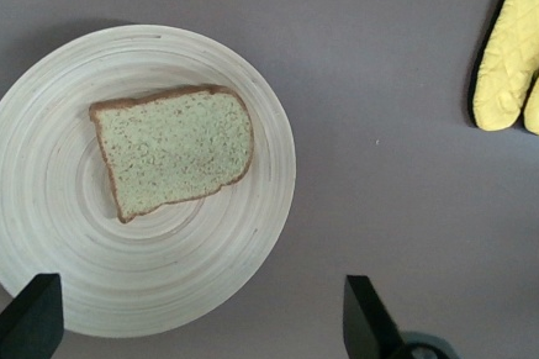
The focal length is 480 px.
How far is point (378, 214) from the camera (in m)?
0.607
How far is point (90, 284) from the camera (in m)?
0.462
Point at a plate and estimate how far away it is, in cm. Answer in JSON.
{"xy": [143, 276], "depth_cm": 48.9}
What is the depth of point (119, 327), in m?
0.474
